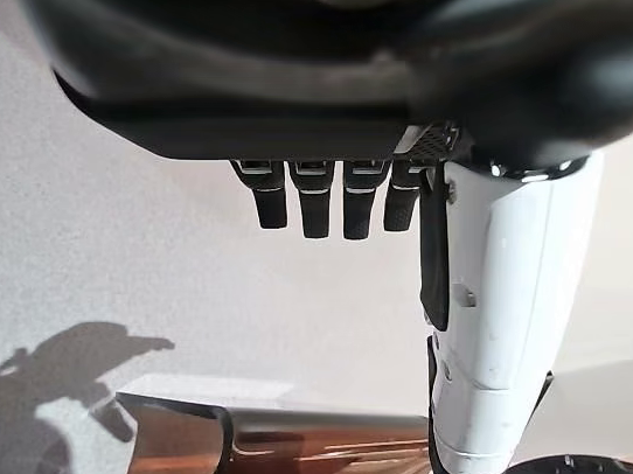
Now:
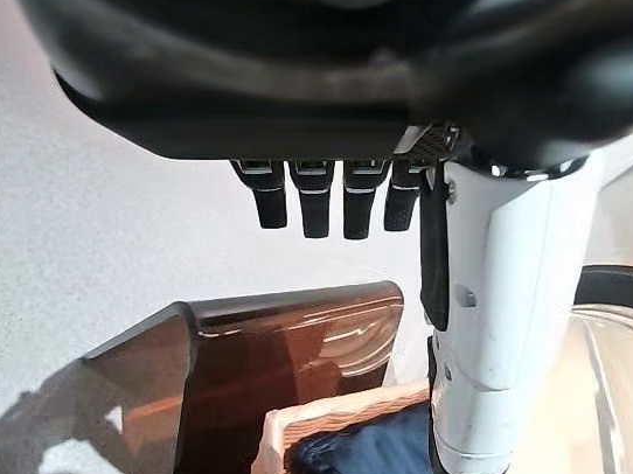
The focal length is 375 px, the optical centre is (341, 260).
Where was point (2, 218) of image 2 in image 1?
[98, 244]
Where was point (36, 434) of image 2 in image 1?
[50, 460]
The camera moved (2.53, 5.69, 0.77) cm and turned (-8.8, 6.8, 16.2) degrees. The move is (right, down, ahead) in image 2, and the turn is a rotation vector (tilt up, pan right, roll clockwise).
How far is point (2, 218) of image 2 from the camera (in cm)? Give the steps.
In image 1: (98, 244)
Lens distortion: small
Without the rotation = (98, 244) rotated by (8.8, -6.8, -16.2) degrees = (26, 265)
Shift in y = 265 - 218 = 47 px
Pixels from centre = 265 - 260 = 5 px
Depth = (focal length × move down - pixels from centre × move ahead) / shift = (375 × 5.69 - 5 × 0.77) / 47 = (2133.75 - 3.85) / 47 = 2129.9 / 47 = 45.3 cm
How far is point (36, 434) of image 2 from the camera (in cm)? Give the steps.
In image 1: (50, 460)
Lens distortion: small
Without the rotation = (50, 460) rotated by (8.8, -6.8, -16.2) degrees = (65, 483)
Shift in y = 483 - 434 = 49 px
Pixels from centre = 483 - 260 = 223 px
Depth = (focal length × move down - pixels from centre × move ahead) / shift = (375 × 5.69 - 223 × 0.77) / 49 = (2133.75 - 171.71) / 49 = 1962.04 / 49 = 40.0 cm
